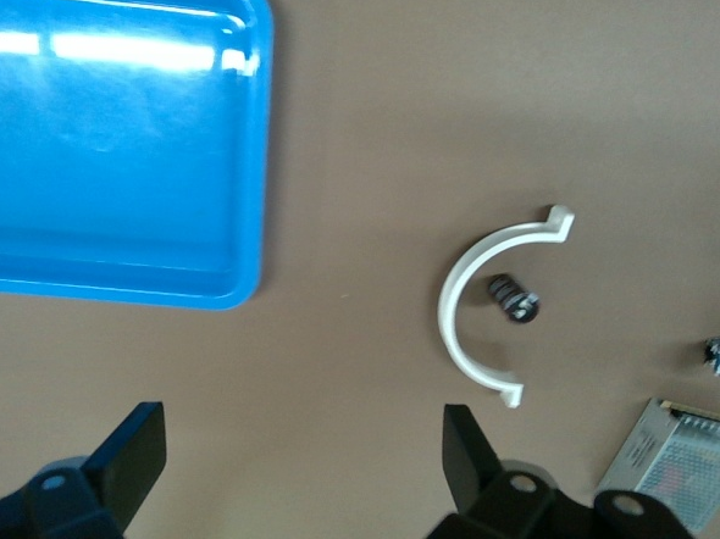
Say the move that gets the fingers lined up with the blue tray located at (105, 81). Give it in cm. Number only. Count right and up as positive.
(-17, 18)
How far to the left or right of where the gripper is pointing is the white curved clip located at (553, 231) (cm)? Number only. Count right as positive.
20
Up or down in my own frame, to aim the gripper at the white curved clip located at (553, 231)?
up
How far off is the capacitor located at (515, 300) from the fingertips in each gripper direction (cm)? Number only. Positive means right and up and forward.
(16, 0, 23)
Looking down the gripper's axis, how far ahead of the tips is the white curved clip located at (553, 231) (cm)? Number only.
25
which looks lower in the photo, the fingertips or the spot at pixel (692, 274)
the fingertips
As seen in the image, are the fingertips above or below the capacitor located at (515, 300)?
below
